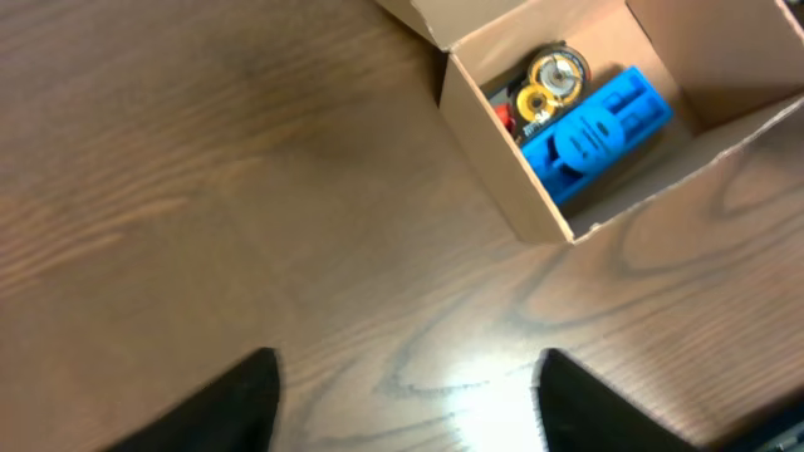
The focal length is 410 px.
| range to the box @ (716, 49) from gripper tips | 13.5 inches |
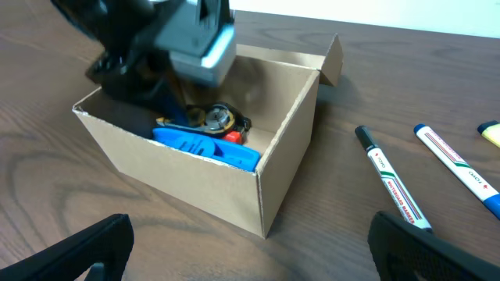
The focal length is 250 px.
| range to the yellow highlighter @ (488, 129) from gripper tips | 13.1 inches |
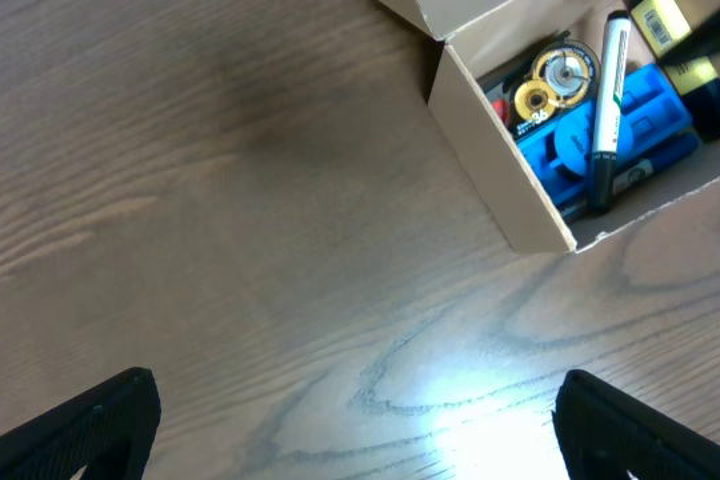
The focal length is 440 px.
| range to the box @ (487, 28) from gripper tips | 9.2 inches |
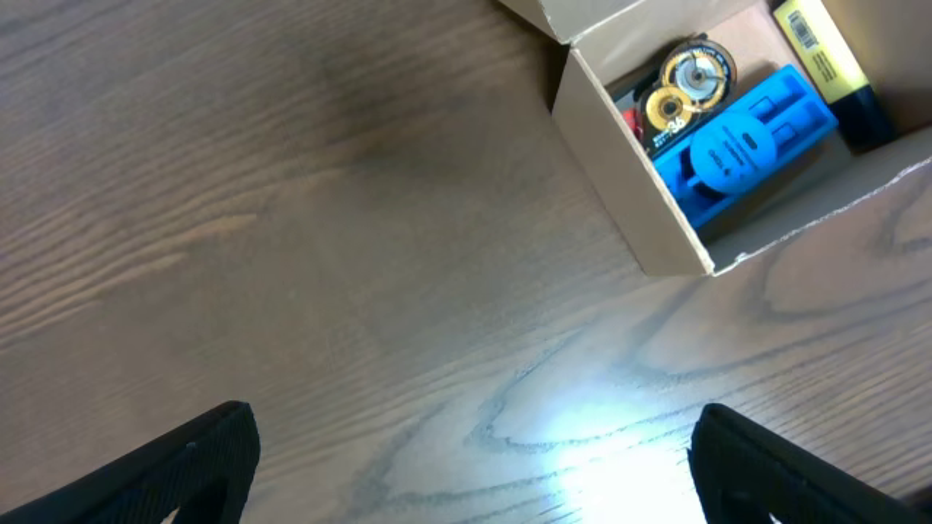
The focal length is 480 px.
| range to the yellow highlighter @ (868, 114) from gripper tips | 14.1 inches |
